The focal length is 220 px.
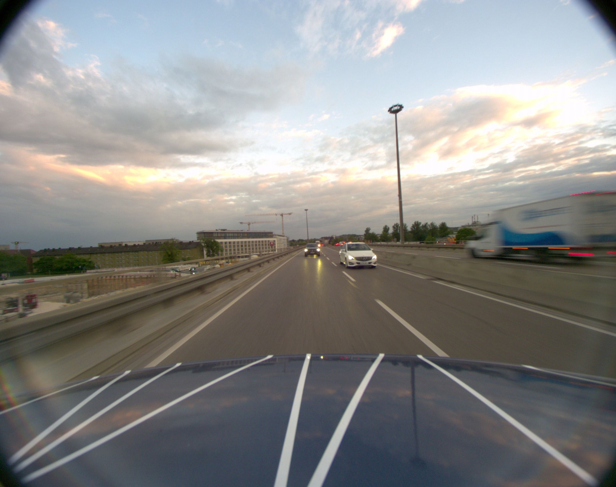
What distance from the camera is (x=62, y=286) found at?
2884 inches

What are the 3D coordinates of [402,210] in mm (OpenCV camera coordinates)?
(21006, -7994, 48674)

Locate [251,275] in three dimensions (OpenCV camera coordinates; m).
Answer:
(-2.83, 1.45, 10.53)

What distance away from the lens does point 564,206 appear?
30.8ft

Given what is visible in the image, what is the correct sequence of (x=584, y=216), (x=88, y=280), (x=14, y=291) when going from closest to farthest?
1. (x=584, y=216)
2. (x=14, y=291)
3. (x=88, y=280)

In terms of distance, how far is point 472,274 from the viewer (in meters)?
7.65

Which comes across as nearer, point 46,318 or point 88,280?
point 46,318

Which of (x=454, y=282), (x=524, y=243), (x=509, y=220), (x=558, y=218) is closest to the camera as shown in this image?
(x=454, y=282)

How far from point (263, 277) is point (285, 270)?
237 centimetres

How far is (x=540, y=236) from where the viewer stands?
10407 millimetres

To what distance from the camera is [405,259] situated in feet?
43.1

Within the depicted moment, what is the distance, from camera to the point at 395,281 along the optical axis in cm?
879

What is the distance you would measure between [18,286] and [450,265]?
117 m

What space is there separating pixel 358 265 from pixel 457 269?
712 centimetres

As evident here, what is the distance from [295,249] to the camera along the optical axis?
3736 centimetres

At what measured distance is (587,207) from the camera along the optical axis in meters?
8.62

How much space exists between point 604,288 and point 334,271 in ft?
30.6

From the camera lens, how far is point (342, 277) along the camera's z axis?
10.2m

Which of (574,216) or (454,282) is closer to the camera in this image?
(454,282)

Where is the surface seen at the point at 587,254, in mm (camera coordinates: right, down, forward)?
(11295, 362, 8775)

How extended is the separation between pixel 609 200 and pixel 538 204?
2.43 m

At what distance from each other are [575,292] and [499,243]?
32.7 ft

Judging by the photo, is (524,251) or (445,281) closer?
(445,281)
